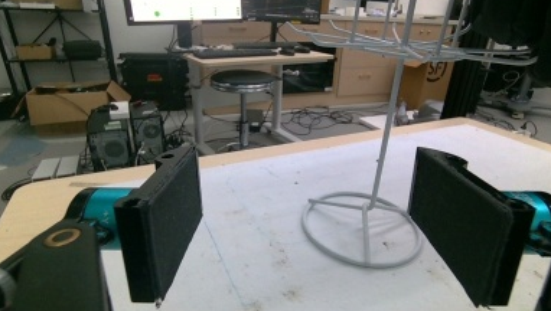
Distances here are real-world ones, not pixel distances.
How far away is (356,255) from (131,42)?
299.2 cm

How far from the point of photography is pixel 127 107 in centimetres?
160.7

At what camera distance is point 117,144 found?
1.427m

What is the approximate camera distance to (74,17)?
259.1 cm

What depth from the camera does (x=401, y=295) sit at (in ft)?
0.932

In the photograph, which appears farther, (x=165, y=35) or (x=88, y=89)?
(x=165, y=35)

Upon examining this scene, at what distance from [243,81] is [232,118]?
122.4cm

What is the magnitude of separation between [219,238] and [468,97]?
163.4 cm

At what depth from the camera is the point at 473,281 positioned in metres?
0.074

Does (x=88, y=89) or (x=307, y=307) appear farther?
(x=88, y=89)

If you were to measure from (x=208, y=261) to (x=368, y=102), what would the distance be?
312.9cm

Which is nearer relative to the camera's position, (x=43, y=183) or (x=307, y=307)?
(x=307, y=307)

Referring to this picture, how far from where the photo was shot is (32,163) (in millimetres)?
1842

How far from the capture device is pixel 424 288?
292 mm

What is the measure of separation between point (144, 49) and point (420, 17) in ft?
8.919

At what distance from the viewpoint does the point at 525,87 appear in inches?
131.15

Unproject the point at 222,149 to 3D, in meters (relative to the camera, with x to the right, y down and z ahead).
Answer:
(-0.346, -0.043, 2.061)

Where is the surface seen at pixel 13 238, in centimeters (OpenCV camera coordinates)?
(-30.3, 9.6, 36.1)

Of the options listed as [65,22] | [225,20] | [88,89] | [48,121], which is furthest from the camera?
[65,22]

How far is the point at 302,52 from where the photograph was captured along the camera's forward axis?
1792 mm

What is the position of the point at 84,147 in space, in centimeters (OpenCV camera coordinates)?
(-127.0, -5.3, 206.9)

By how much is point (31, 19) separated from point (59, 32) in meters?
0.204

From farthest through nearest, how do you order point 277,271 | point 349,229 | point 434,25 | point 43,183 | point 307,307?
point 434,25
point 43,183
point 349,229
point 277,271
point 307,307
